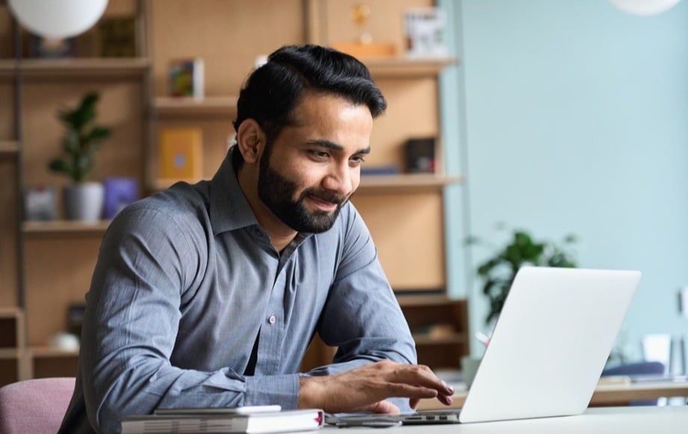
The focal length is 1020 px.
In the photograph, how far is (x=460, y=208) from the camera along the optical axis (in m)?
5.22

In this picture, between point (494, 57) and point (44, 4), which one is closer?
point (44, 4)

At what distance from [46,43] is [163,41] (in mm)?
559

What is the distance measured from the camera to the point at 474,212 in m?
5.28

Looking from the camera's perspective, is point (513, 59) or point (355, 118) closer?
point (355, 118)

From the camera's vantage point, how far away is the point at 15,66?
491cm

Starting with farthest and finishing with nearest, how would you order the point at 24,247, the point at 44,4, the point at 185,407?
1. the point at 24,247
2. the point at 44,4
3. the point at 185,407

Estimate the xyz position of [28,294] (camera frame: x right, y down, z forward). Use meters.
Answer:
(-1.53, 0.38, 4.95)

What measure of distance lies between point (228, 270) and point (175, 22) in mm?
3524

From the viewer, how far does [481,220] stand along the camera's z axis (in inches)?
208

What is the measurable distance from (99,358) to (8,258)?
366 cm

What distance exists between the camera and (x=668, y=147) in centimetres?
536

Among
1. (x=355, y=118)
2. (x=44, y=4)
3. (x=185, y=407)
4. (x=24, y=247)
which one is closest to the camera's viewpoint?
(x=185, y=407)

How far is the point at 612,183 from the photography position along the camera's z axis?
5340mm

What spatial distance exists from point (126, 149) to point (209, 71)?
1.85 feet

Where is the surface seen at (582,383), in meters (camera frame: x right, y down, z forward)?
(0.38, 0.26, 1.62)

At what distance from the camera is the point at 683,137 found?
5371 mm

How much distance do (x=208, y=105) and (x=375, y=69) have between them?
0.84 meters

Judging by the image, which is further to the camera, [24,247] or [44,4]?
[24,247]

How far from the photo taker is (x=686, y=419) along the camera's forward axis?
1.47 metres

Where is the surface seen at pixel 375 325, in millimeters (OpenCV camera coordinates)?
(61, 207, 1944)

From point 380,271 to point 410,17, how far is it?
3093mm

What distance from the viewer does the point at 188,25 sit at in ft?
16.7
